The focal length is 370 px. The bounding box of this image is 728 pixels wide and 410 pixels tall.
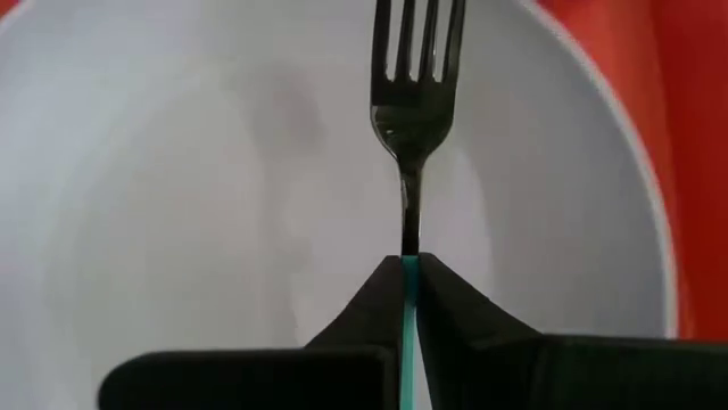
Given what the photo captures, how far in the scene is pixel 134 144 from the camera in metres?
0.140

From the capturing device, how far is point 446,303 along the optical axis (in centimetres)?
7.1

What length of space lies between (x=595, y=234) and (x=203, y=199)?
14.0cm

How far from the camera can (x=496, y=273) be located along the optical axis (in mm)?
136

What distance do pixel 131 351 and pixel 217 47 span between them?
4.73 inches

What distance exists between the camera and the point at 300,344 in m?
0.140

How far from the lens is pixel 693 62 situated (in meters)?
0.134

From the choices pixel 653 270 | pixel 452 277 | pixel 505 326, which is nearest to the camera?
pixel 505 326

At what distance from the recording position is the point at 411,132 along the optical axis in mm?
99

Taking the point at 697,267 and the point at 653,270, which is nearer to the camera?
the point at 653,270

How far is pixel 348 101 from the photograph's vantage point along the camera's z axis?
140 mm

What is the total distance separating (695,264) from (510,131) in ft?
0.297

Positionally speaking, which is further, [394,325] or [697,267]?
[697,267]

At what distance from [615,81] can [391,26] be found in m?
0.101

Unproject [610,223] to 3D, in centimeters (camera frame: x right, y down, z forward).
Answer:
(7.6, 0.5, 11.5)

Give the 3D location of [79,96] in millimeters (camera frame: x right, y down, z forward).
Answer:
(-107, -40, 133)

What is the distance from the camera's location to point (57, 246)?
0.139 meters

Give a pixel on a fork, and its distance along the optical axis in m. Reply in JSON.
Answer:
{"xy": [415, 103], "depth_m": 0.099}
